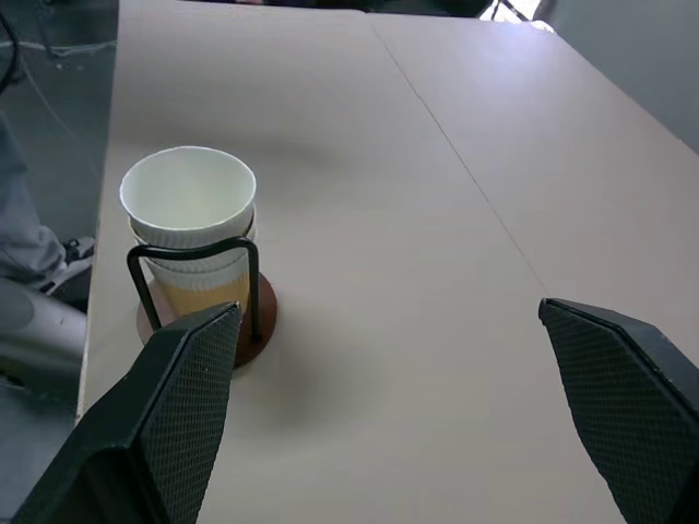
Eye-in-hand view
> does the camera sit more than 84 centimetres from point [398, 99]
No.
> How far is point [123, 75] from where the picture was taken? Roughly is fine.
Around 51 centimetres.
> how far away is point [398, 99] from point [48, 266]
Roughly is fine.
Around 100 centimetres.
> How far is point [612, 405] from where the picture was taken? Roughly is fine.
Around 8 centimetres.
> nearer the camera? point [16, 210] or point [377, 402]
Point [377, 402].
